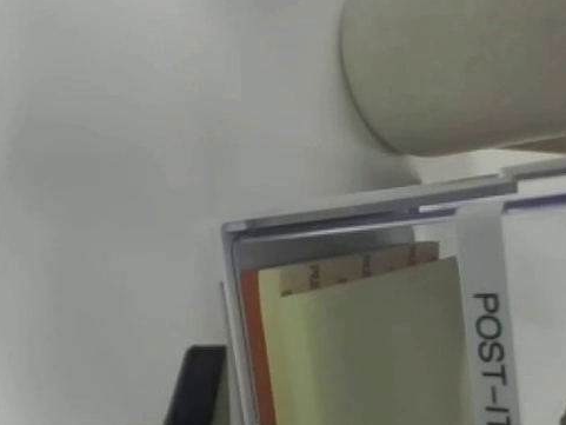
Q1. Is pixel 119,138 farther from the camera than the label at 497,383, or is it the other way around?
A1. Pixel 119,138.

Q2. Figure out the depth difference between the beige cup at 487,28 and the closer pixel 4,422
Roughly is fine.
A2. Looks like 0.05 m.

Q3. Guess how far pixel 435,211 is from the lens. Roughly is fine.
A3. Roughly 0.21 m.

Q4. What distance separates pixel 167,144 from the camera? Roughly is fine.
A4. It's about 0.26 m away.

